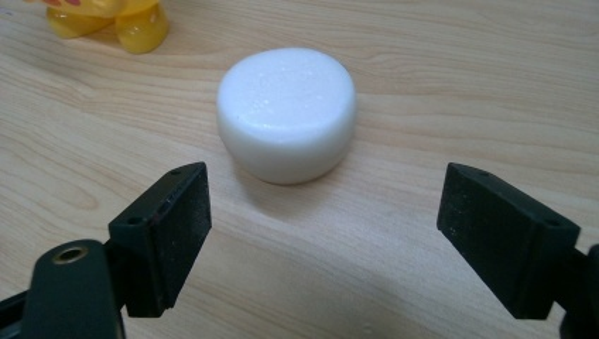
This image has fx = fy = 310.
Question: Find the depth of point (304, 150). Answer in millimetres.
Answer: 126 millimetres.

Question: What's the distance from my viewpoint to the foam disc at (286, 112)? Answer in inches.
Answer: 5.0 inches.

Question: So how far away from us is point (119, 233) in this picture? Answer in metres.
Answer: 0.062 metres.

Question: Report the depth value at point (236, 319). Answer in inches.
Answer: 4.7 inches.

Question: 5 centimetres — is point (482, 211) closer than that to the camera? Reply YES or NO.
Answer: NO.

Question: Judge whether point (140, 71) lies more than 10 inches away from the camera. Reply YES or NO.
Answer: NO.

